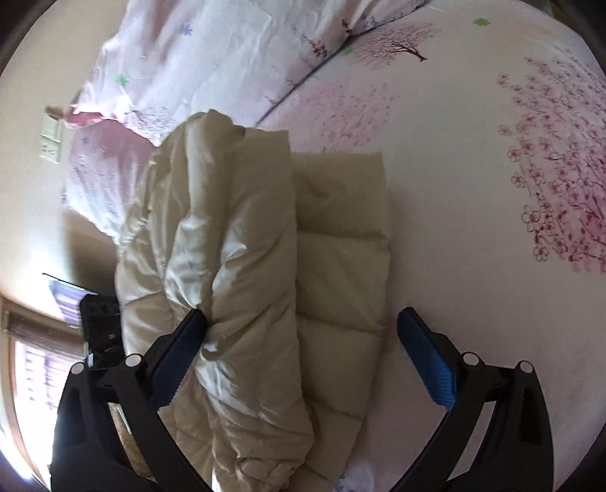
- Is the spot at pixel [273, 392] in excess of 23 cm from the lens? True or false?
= false
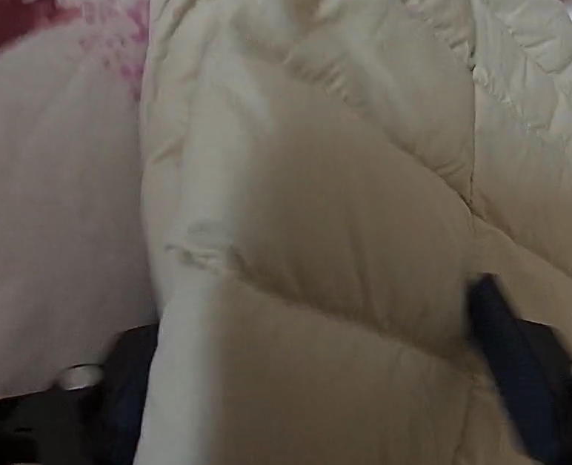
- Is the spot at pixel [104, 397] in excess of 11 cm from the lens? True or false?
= false
